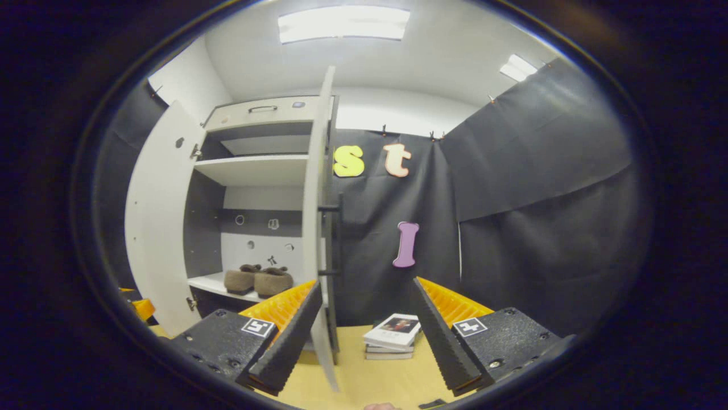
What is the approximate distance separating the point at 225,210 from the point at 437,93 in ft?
7.49

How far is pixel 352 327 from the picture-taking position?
767 millimetres

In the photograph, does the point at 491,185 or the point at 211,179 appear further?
the point at 491,185

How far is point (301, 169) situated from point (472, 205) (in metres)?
0.92

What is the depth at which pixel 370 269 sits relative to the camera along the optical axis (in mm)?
942

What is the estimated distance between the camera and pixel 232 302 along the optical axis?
0.55 metres

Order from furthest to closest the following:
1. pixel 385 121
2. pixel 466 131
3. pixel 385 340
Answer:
pixel 385 121
pixel 466 131
pixel 385 340

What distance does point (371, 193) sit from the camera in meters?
1.05

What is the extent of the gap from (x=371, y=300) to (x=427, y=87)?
2281 mm

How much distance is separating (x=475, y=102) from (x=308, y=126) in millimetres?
2184

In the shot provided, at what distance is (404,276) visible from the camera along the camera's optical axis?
95.4 centimetres

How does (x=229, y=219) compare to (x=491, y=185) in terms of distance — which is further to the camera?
(x=491, y=185)

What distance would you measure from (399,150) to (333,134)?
772mm

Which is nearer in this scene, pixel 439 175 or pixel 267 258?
pixel 267 258

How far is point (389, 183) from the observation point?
108.4 cm

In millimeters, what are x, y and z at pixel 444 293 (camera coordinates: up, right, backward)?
(-69, 57, -109)

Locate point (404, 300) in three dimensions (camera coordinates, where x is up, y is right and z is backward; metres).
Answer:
(-0.597, 0.228, -0.919)

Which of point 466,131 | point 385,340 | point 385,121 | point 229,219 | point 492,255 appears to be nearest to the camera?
point 385,340

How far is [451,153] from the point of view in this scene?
1111 millimetres

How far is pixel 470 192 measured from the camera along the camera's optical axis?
3.121 feet

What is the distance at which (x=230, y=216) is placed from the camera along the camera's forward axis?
0.65 meters

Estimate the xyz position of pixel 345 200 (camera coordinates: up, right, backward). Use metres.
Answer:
(0.056, -0.112, -1.032)

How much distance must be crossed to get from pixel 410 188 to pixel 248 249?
3.166ft
